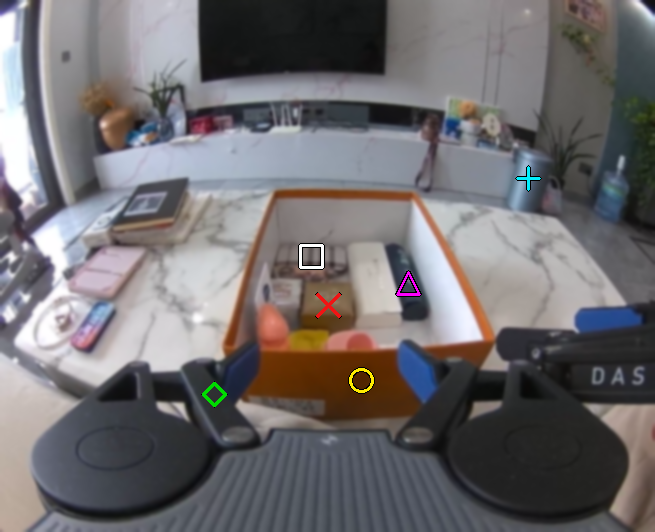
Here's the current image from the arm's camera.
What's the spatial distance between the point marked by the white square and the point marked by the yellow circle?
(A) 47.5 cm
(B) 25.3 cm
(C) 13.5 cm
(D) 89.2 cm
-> (B) 25.3 cm
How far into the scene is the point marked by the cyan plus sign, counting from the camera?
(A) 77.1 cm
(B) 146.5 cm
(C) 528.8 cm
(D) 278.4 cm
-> (B) 146.5 cm
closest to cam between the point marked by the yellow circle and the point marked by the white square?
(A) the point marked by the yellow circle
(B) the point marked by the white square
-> (A) the point marked by the yellow circle
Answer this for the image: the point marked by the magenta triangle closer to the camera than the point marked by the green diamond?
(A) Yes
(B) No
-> (B) No
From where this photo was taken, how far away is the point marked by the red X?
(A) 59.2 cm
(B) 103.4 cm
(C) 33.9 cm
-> (C) 33.9 cm
